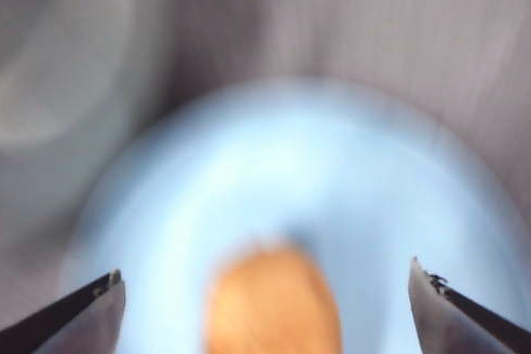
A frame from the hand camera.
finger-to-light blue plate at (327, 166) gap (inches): 4.1
